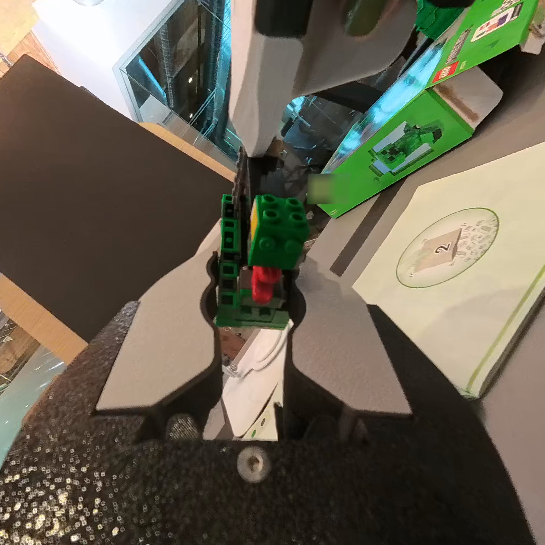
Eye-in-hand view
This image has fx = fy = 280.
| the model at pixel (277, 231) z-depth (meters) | 0.083 |
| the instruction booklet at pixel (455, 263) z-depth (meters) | 0.224 |
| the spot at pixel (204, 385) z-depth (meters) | 0.069 |
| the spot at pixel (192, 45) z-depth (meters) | 4.370 |
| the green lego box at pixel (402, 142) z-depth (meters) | 0.364 |
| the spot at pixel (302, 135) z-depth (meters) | 3.826 |
